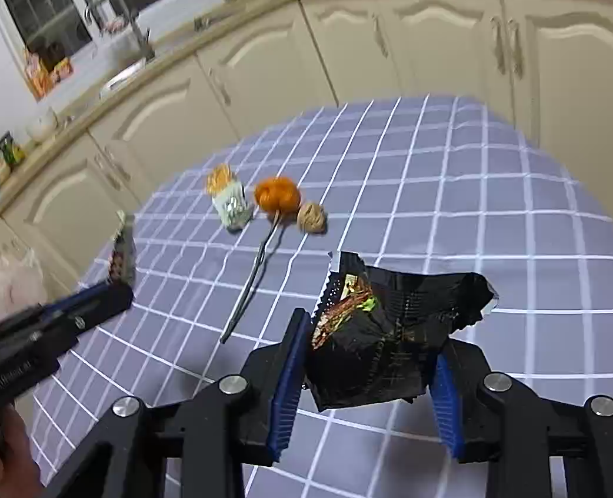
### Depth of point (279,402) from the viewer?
About 7.9cm

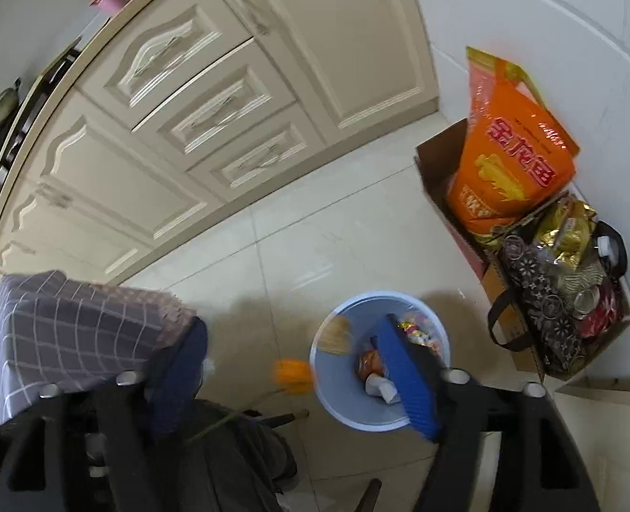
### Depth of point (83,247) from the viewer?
About 93.8cm

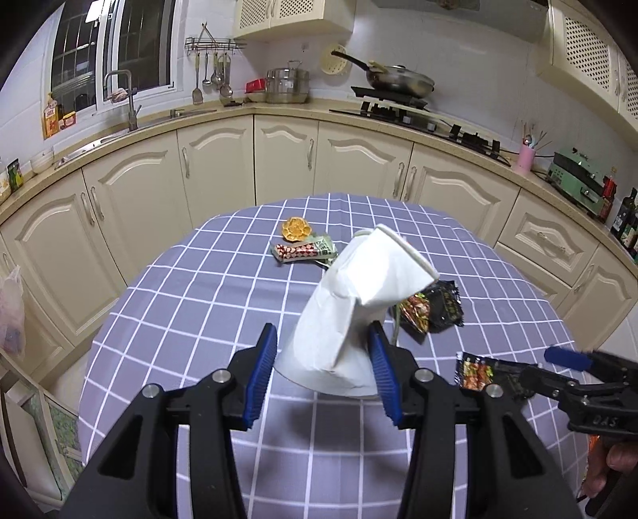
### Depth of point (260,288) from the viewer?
About 23.3cm

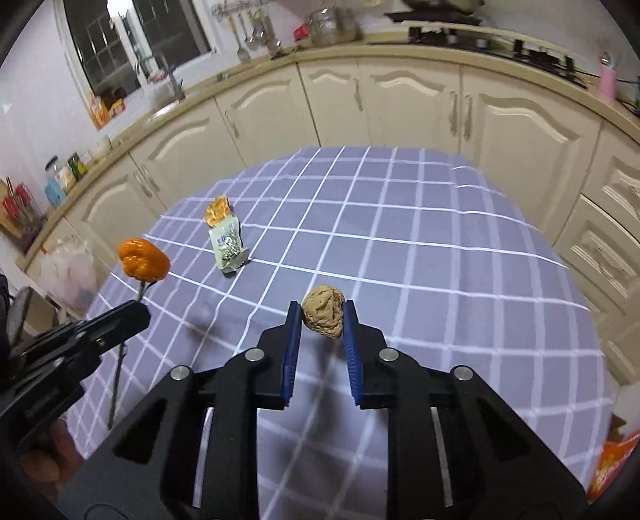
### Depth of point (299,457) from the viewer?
About 10.2cm

